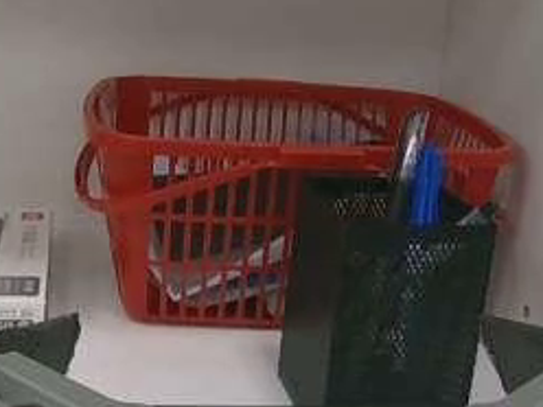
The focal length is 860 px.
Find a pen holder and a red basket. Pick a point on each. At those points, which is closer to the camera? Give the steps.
Pen holder: pixel (384, 309), depth ≈ 37.6 cm
Red basket: pixel (202, 160), depth ≈ 45.8 cm
Depths: 37.6 < 45.8
Closer: pen holder
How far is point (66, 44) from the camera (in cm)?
61.0
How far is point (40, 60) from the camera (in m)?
0.610
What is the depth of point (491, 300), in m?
0.538
